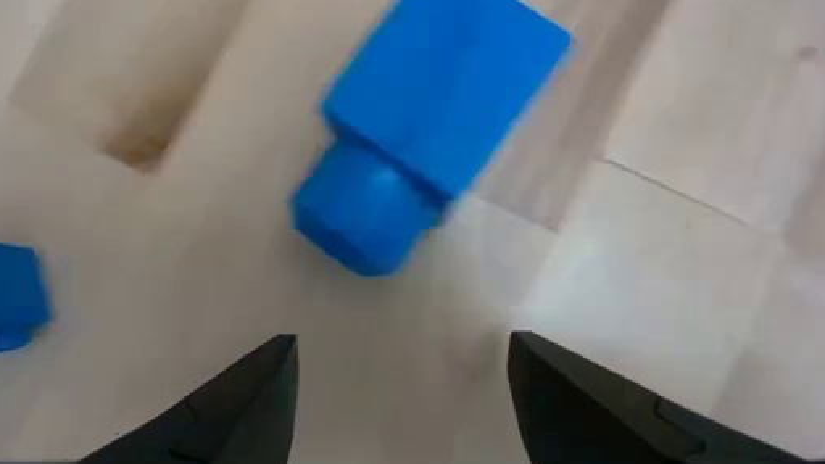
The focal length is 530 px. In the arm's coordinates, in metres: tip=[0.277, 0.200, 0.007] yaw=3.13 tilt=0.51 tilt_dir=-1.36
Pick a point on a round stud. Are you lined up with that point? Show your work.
Round stud: pixel (364, 210)
Going straight down, the gripper lands at: (407, 350)
Error right in the picture ≈ -0.006 m
Error up in the picture ≈ 0.027 m
Picture right, in the arm's axes = (cos(yaw), sin(yaw)) = (cos(3.13), sin(3.13)) = (-1.000, 0.012)
Picture up, in the arm's axes = (-sin(yaw), cos(yaw)) = (-0.012, -1.000)
Move = error right × picture right + error up × picture up = -0.006 × (-1.000, 0.012) + 0.027 × (-0.012, -1.000) = (0.006, -0.027) m
Target = tip + move = (0.277, 0.200) + (0.006, -0.027) = (0.283, 0.173) m
Length of the move = √(0.006² + (-0.027)²) = 0.028 m
Lined up (within 0.02 m)? 0.028 ≥ 0.02, so no
